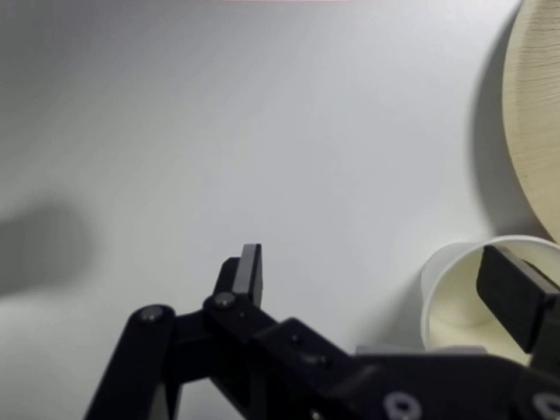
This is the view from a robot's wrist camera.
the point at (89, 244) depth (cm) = 32.7
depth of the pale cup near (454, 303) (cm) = 27.7
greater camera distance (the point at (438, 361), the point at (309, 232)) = point at (309, 232)
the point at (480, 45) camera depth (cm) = 27.0
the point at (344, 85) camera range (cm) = 28.7
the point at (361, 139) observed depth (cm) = 28.6
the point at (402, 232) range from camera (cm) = 28.4
